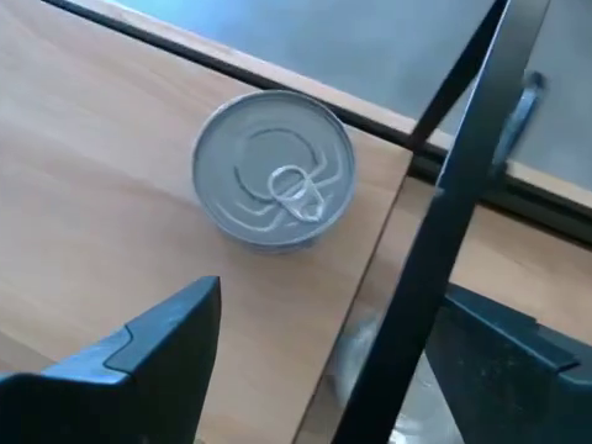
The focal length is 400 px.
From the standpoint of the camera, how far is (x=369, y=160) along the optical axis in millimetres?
244

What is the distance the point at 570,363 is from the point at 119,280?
8.57 inches

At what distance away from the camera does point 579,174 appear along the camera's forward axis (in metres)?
1.043

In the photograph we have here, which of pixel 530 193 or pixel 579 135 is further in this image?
pixel 579 135

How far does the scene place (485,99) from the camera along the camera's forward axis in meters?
0.086

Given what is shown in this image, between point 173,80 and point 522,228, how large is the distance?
0.254 m

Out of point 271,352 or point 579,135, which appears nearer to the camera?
point 271,352

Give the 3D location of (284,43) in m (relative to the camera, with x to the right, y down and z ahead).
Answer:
(-0.034, -0.507, 1.137)

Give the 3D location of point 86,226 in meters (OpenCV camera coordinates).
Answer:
(-0.124, 0.003, 0.233)

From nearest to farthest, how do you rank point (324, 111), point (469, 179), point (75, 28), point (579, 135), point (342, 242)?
point (469, 179) < point (324, 111) < point (342, 242) < point (75, 28) < point (579, 135)

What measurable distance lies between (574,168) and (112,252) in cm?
117.2

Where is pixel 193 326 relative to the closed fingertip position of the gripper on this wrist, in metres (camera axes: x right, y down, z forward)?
(-0.028, 0.002, -0.029)

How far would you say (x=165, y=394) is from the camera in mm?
68

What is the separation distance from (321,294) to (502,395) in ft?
0.506

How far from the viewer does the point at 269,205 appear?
20.2 centimetres

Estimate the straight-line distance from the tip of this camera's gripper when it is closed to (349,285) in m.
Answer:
0.119

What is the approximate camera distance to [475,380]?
0.260 feet

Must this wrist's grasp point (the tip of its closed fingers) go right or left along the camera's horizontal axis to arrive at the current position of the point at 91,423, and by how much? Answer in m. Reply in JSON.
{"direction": "left", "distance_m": 0.032}

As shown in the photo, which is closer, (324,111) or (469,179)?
(469,179)

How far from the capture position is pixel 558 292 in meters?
0.264

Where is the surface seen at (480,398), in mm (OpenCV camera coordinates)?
(35, 34, 78)

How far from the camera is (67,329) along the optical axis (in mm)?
218

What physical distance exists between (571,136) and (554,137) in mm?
45

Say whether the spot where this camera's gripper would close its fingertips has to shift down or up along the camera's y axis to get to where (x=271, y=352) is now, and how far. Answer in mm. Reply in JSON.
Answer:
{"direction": "down", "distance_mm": 52}

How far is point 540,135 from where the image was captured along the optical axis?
1.074 m

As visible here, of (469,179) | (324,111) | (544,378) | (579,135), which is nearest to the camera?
(544,378)

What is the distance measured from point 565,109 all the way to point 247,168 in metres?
1.191
